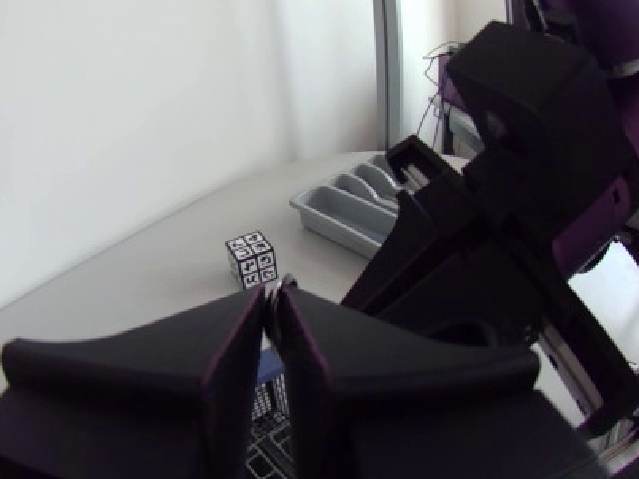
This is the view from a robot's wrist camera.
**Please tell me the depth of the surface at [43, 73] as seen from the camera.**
0.438 meters.

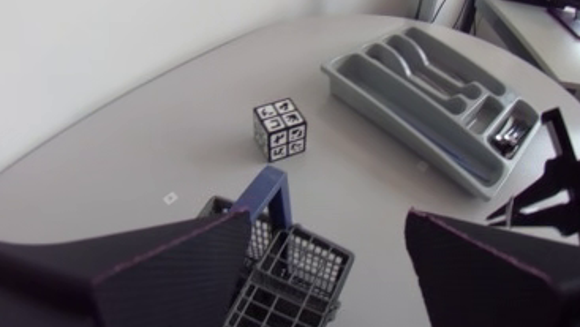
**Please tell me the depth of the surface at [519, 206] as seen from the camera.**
0.271 meters.

